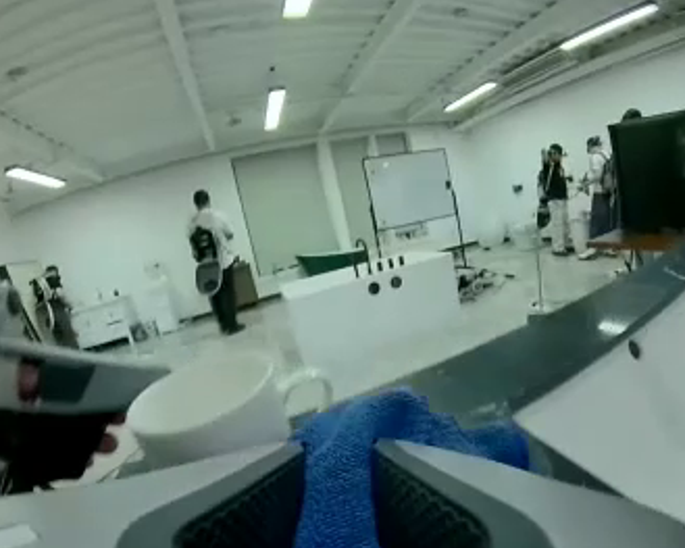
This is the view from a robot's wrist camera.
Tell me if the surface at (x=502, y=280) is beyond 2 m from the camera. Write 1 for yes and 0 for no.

1

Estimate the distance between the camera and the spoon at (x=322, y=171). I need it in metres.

Can't see any spoon

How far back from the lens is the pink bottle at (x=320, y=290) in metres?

Not visible

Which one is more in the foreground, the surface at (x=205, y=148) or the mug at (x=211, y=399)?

The mug at (x=211, y=399)

